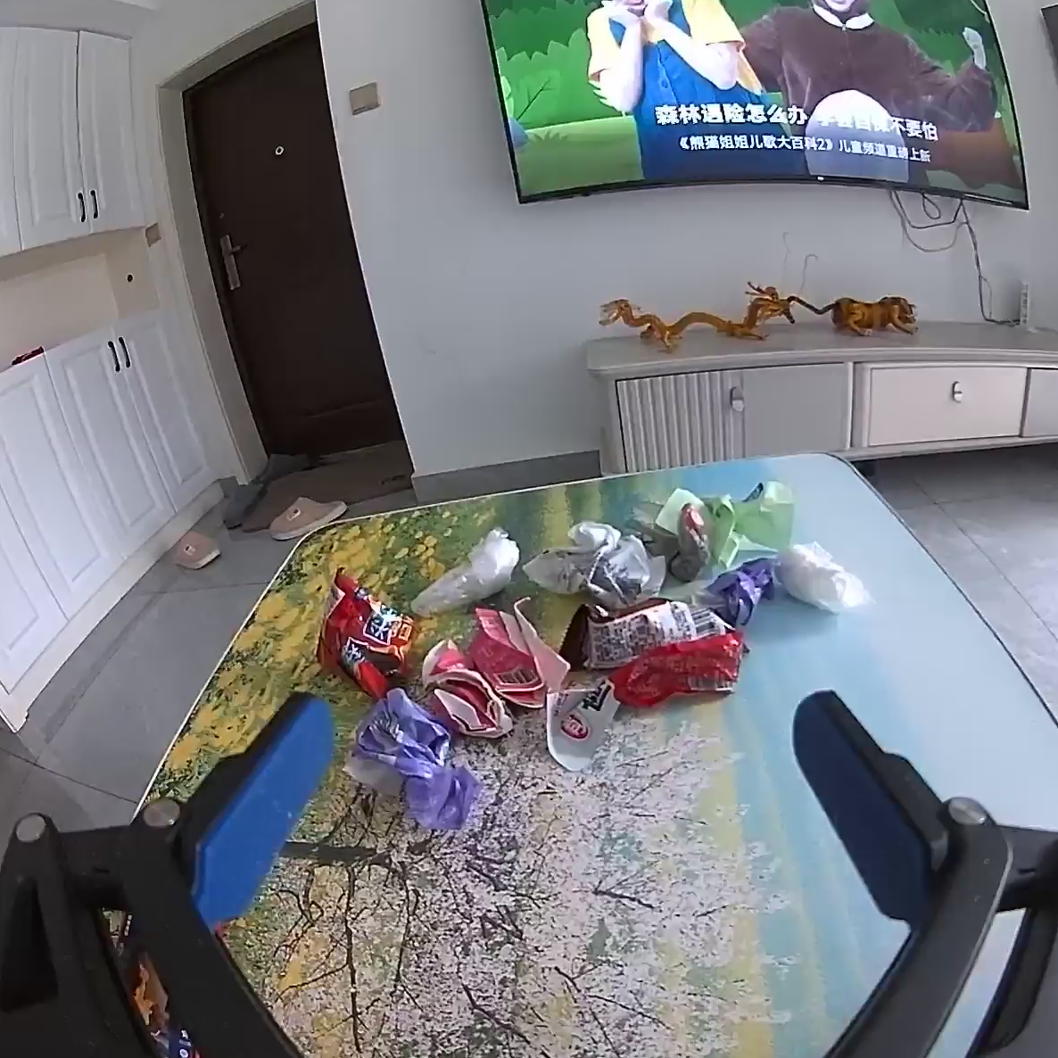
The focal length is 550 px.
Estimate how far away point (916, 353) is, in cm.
110.2
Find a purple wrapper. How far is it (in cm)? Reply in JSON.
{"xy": [738, 591], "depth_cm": 32.2}
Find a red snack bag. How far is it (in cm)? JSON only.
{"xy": [707, 664], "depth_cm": 28.3}
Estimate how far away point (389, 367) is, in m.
1.508
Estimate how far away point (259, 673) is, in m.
0.375
